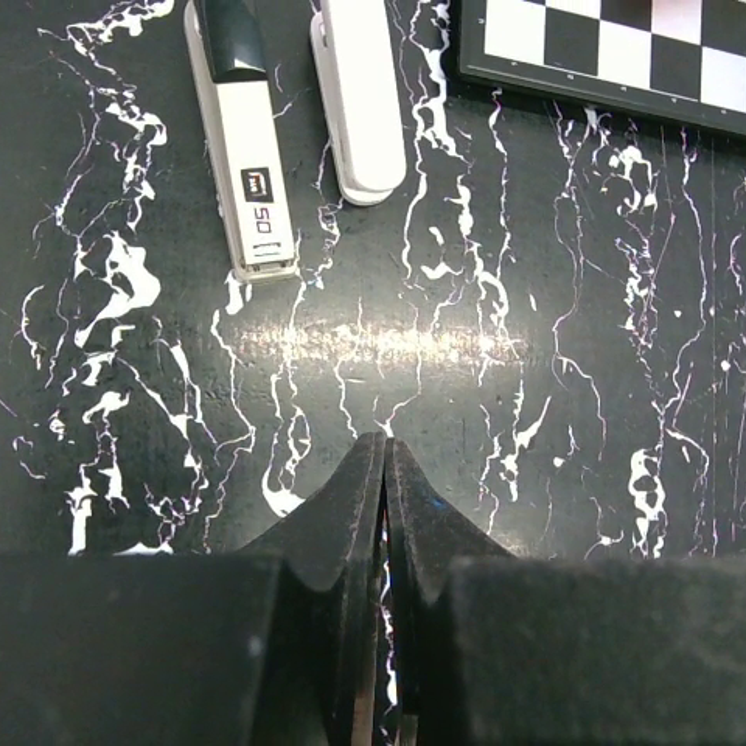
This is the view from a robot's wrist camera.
**Question:** Is it a move to the right to line the TCP up with the stapler seen at (221,27)? Return a boolean.
**Answer:** False

